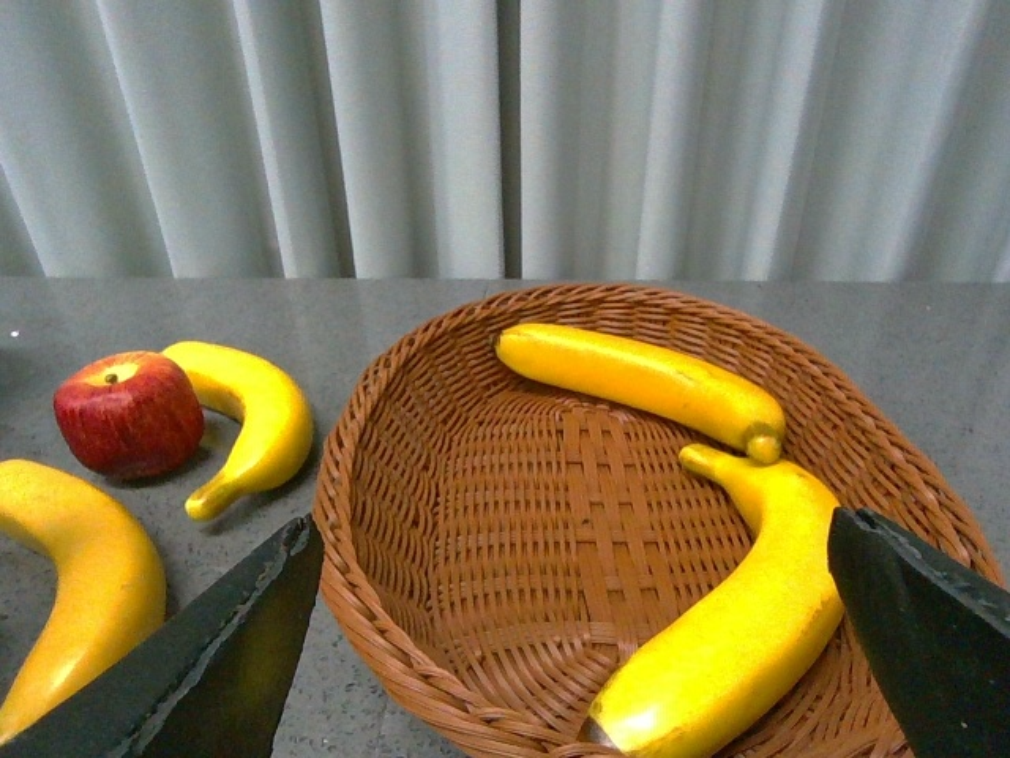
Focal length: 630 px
Would the straight banana at (639, 381) go between two walls 3 in apart? Return a boolean.
Answer:
True
Before I go further, how long is the straight banana at (639, 381)?
Answer:
About 6.9 in, I think.
Which is nearer in depth, the bent banana at (742, 624) or the straight banana at (639, 381)?
Answer:
The bent banana sits closer.
If I'm looking through this camera, how far away is the wicker basket?
Answer:
I'd estimate 12.2 in.
